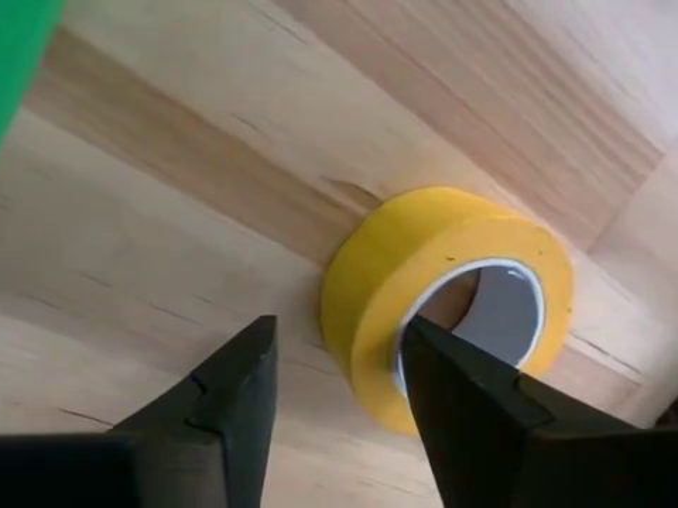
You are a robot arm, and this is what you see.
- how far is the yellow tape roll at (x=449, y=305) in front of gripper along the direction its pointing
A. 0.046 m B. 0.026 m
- B
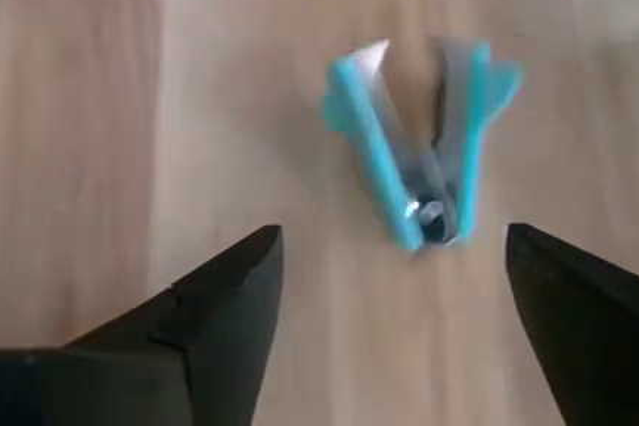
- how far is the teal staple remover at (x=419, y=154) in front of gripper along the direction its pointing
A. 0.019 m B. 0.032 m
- B
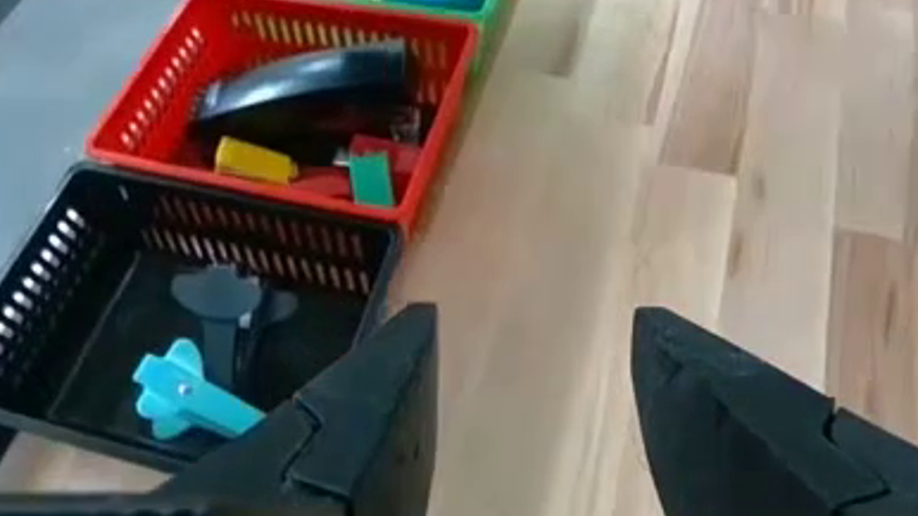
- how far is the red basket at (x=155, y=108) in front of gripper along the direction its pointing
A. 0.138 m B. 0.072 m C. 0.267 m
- C
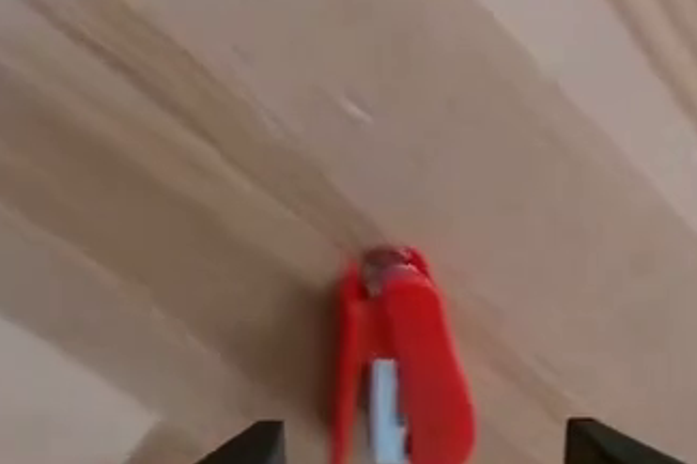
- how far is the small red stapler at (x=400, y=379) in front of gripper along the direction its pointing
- 0.017 m
